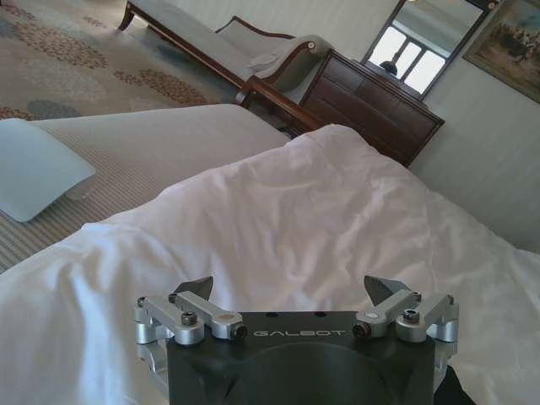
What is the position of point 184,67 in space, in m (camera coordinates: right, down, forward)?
(-0.837, -1.352, 3.215)

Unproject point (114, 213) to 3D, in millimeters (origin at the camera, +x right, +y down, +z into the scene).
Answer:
(-303, 13, 643)

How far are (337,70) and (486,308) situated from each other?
2550mm

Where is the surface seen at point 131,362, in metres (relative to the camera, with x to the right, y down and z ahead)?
(-0.113, 0.127, 0.269)

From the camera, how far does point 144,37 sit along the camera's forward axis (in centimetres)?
330.1

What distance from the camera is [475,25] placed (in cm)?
275.8

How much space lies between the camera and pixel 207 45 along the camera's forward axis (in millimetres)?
2901

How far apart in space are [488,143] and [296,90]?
1.82m

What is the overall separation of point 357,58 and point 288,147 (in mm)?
2702

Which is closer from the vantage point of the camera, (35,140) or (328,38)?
(35,140)

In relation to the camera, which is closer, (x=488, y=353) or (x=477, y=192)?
(x=488, y=353)

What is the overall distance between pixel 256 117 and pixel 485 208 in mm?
2670

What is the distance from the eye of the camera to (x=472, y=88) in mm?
2921

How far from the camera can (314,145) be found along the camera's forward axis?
1001 millimetres

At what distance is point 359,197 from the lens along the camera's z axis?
890 millimetres

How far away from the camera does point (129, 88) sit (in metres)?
2.23

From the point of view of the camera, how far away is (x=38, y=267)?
0.936 ft

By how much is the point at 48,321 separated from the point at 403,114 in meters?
2.95

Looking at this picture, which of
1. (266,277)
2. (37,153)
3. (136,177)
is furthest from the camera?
(136,177)

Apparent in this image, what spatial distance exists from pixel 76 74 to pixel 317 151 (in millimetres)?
1790

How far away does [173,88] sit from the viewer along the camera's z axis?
2649mm

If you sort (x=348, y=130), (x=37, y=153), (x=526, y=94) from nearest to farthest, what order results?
(x=37, y=153) → (x=348, y=130) → (x=526, y=94)
